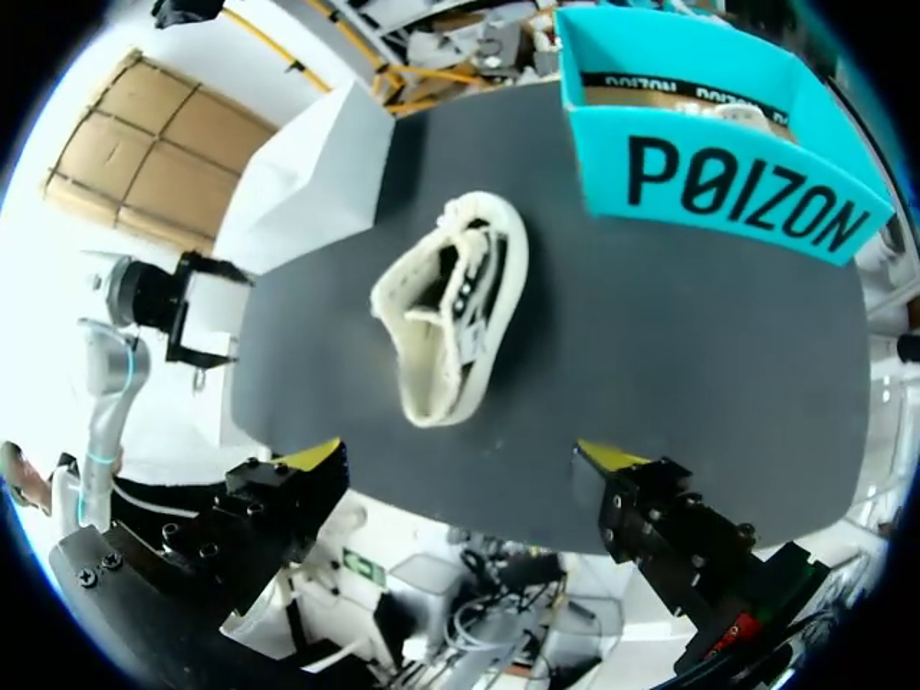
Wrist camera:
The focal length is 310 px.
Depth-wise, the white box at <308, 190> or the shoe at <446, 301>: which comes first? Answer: The shoe, by the look of it.
